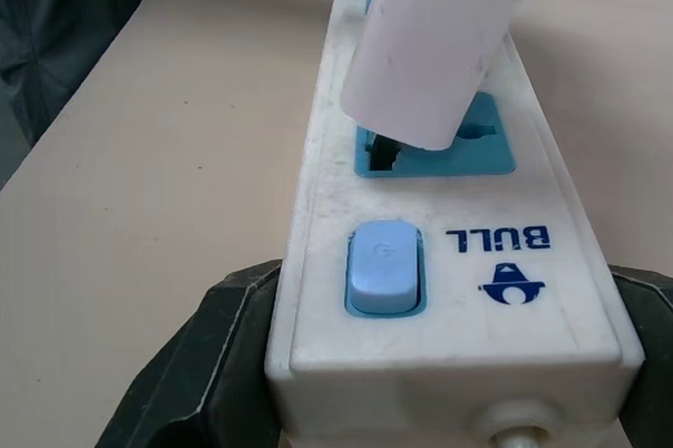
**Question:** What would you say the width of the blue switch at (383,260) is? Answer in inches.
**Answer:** about 0.4 inches

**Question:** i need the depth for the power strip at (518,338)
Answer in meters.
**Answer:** about 0.073 meters

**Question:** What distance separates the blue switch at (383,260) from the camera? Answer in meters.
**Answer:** about 0.079 meters

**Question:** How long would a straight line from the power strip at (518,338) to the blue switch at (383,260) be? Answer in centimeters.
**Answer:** about 2.3 centimeters

